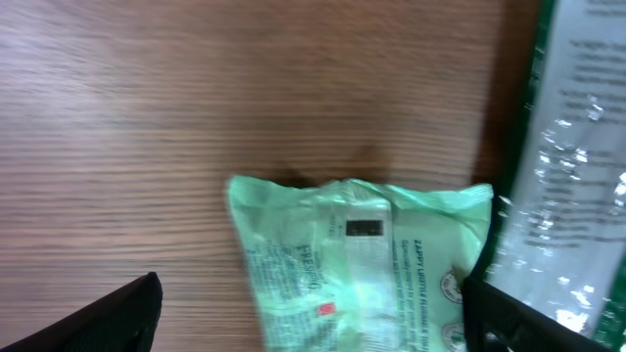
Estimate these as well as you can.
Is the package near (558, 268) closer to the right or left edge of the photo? right
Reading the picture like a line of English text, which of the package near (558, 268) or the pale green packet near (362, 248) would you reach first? the pale green packet
